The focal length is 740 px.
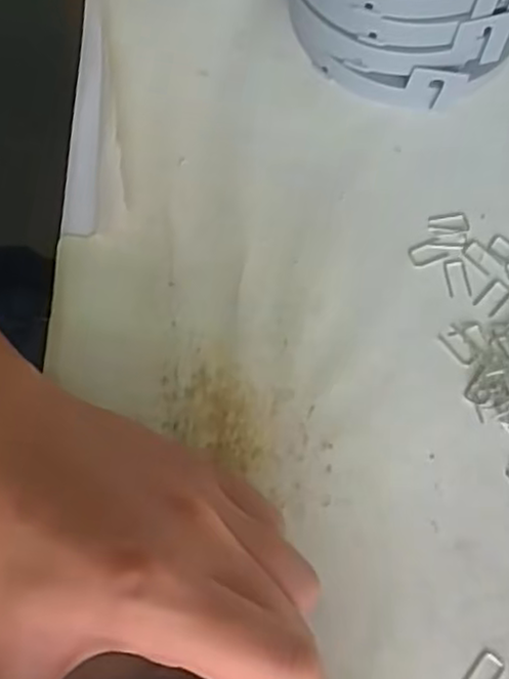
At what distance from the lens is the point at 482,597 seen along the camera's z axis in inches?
10.98

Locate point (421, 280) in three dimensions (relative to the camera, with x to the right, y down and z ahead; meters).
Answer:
(0.068, -0.025, 0.307)

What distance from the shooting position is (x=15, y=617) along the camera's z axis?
0.210m

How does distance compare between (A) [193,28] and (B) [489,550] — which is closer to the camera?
(B) [489,550]

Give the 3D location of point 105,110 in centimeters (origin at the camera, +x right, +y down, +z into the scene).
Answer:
(-6.2, -9.5, 29.9)

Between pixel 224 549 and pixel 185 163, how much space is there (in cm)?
16.3

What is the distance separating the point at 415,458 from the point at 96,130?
0.597ft

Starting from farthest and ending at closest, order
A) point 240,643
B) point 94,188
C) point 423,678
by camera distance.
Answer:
point 94,188 > point 423,678 > point 240,643

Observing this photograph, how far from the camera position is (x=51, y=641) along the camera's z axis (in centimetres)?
20.9

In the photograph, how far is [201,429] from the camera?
0.285 metres

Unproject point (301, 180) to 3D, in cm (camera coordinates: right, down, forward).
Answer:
(2.0, -6.8, 31.4)

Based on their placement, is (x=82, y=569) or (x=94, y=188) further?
(x=94, y=188)

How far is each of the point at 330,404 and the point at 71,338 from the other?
10.4 centimetres

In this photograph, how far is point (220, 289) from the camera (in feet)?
0.984

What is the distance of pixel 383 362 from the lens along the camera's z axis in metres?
0.297

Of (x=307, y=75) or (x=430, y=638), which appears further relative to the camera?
(x=307, y=75)

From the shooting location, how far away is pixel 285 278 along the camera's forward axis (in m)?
0.302

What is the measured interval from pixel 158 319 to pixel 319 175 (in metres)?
0.092

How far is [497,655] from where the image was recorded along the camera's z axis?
27.4cm

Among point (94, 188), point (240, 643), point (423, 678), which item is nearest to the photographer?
point (240, 643)

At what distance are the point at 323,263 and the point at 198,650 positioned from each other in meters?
0.159

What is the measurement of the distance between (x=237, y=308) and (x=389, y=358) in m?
0.063

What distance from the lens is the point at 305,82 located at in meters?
0.327
